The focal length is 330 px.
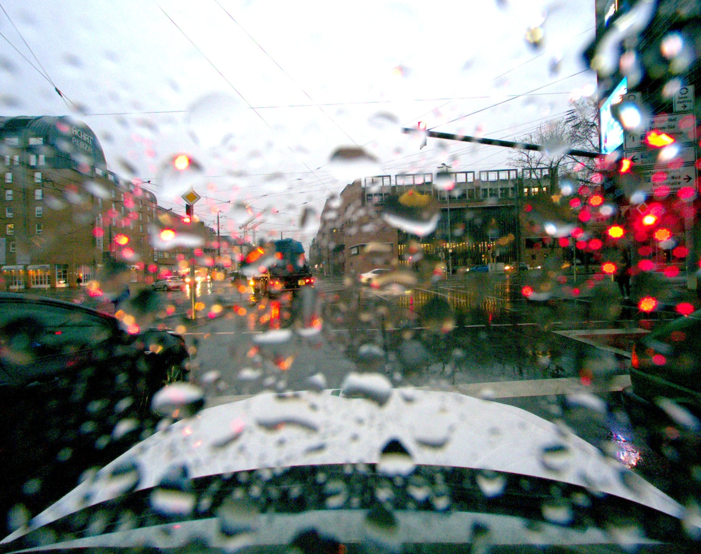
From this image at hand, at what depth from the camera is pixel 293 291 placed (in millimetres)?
19093

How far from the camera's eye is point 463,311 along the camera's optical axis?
41024 mm

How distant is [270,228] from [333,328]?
459 inches

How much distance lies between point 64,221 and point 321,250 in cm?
5610

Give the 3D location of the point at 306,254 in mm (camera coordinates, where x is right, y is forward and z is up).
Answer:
(-2638, 19407, 1305)

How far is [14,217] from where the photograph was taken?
52.4 meters

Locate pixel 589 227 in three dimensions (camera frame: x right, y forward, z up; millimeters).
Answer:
(9593, 12994, 1975)

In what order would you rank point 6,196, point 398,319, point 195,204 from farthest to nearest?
point 6,196 > point 195,204 > point 398,319

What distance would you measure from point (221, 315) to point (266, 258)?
7941 mm

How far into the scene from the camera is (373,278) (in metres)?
29.1

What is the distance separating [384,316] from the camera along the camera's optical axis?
10.1 metres

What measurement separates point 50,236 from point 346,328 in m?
66.2

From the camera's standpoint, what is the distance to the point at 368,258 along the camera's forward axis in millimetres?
66705

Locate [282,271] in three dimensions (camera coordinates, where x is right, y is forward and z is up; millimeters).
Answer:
(-4026, 19380, 320)

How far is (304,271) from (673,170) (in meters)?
16.7

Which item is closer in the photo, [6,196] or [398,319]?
[398,319]

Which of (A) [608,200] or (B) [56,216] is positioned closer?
(A) [608,200]

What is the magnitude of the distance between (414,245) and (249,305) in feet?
177

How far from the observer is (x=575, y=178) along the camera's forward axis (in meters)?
13.0

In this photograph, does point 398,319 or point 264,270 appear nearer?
point 398,319

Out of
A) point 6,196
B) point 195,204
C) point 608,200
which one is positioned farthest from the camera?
point 6,196

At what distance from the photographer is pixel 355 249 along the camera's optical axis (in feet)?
238

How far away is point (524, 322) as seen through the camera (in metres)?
8.66
